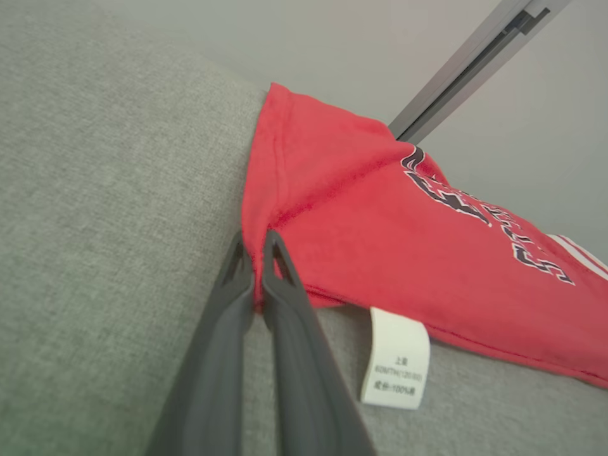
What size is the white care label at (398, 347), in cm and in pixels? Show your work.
Physical size ≈ 3.2 cm
Opposite edges: (391, 407), (402, 316)
Apparent size = √((402 - 391)² + (407 - 316)²) = 92 px
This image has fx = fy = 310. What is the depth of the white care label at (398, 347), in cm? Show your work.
Distance from the camera = focal length × physical size / apparent size = 310 × 3.2 / 92 = 10.8 cm
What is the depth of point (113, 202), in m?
0.12
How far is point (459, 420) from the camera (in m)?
0.12
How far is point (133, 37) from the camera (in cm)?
20.9
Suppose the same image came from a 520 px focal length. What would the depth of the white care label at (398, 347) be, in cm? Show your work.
Distance from the camera = focal length × physical size / apparent size = 520 × 3.2 / 92 = 18.1 cm
